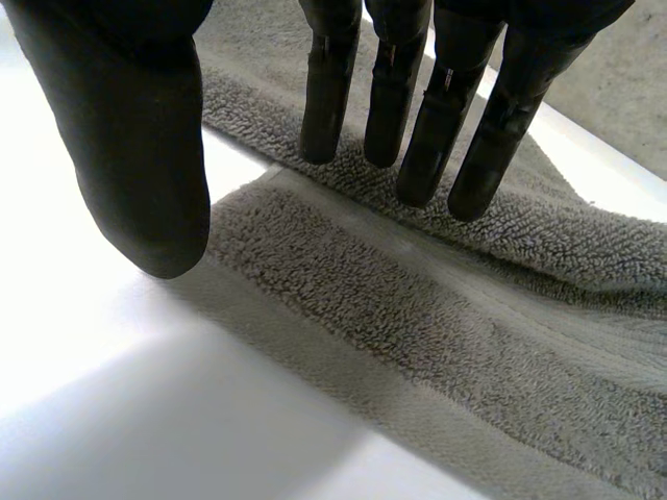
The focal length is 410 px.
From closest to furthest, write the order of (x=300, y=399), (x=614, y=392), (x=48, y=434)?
(x=48, y=434) < (x=300, y=399) < (x=614, y=392)

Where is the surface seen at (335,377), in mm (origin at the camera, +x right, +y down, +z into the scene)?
(2, 40, 124)

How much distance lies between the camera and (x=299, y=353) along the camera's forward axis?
4.93 inches

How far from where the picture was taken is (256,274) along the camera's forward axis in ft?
0.459

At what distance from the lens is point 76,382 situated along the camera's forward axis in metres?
0.102

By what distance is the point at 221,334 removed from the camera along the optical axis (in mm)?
120

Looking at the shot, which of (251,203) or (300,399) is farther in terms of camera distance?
(251,203)

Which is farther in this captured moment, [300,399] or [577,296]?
[577,296]

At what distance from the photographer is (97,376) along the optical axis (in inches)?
4.09

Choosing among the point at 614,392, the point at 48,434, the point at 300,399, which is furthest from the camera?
the point at 614,392

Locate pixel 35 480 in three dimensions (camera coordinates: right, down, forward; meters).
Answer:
(-0.064, 0.051, 0.088)

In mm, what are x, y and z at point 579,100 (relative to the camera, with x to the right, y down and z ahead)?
(383, -224, 623)

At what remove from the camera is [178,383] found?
109mm

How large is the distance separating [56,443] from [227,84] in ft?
0.507

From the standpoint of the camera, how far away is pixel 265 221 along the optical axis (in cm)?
15.6

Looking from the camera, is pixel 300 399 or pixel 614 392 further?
pixel 614 392

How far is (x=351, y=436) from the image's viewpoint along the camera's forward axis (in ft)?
0.376

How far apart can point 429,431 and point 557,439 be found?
0.155ft

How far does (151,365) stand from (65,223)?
55 mm

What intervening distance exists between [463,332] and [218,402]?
0.090 m

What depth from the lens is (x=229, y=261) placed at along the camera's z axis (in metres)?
0.139

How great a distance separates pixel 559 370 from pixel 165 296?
0.472ft

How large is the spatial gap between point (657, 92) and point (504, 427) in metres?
0.645
